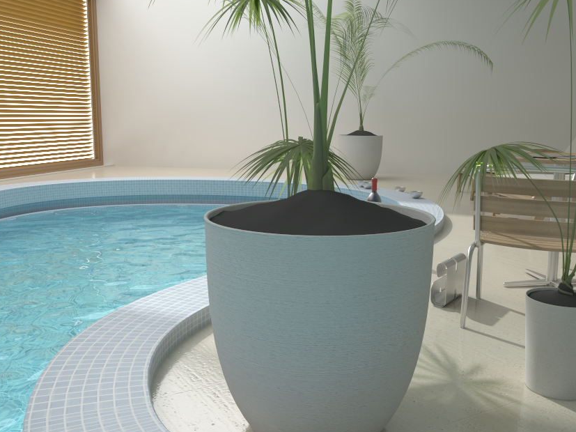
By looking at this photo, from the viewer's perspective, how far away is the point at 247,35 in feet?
33.6

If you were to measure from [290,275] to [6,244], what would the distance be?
16.1 ft

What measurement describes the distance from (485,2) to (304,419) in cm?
893

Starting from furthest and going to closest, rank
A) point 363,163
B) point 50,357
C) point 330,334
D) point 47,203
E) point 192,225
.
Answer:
point 363,163, point 47,203, point 192,225, point 50,357, point 330,334

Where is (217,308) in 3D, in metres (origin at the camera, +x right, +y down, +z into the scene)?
(-0.19, 0.25, 1.67)

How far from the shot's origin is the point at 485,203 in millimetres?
2705

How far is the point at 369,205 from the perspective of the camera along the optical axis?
1.73 metres

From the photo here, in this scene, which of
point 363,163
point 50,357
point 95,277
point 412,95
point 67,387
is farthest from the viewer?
point 412,95

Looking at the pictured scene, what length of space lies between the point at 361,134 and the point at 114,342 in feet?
23.0

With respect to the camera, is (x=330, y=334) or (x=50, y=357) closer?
(x=330, y=334)

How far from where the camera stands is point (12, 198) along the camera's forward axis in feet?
23.5

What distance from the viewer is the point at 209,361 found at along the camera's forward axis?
236 centimetres

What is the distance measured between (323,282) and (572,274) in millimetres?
1032

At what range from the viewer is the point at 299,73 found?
1010 centimetres

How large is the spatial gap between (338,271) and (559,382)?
1.03 m

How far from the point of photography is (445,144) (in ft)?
31.7

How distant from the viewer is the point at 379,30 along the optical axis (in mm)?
9659

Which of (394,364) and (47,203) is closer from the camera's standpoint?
(394,364)

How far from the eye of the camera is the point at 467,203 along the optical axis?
6616mm

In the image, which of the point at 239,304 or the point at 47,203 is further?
the point at 47,203

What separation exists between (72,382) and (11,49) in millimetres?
8629

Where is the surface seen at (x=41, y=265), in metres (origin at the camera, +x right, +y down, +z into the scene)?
(-1.94, 0.39, 4.91)

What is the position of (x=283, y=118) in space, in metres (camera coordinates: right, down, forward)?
(-0.08, -1.63, 10.29)
